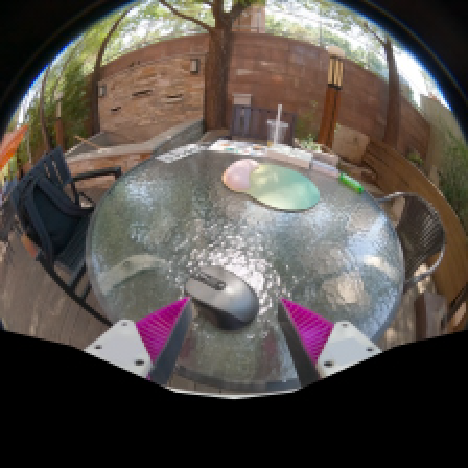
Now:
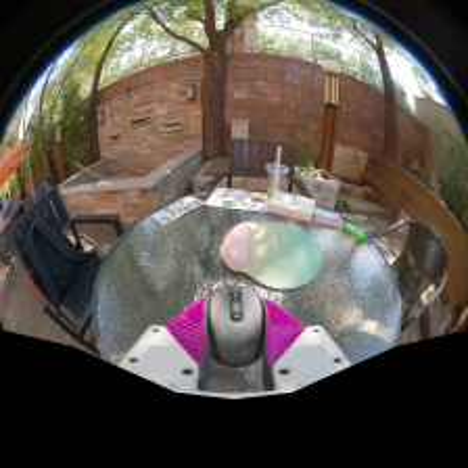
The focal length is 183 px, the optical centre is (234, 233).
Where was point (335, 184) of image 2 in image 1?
[333, 158]
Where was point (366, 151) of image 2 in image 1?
[367, 134]
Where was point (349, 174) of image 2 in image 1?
[349, 154]
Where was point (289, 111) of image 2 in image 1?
[292, 89]
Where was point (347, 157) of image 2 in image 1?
[348, 138]
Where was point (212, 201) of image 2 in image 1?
[214, 147]
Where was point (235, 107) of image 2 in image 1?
[238, 82]
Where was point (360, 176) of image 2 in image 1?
[360, 158]
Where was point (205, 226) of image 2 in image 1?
[208, 163]
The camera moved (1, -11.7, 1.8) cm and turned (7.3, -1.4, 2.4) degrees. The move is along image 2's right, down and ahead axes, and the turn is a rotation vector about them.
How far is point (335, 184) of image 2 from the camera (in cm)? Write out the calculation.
Same point in image 1: (333, 158)
Lens distortion: too large to triangulate
Depth by eye: about 162.3 cm
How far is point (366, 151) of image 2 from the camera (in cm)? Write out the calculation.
Same point in image 1: (367, 134)
Lens distortion: too large to triangulate
Depth by eye: about 272.7 cm
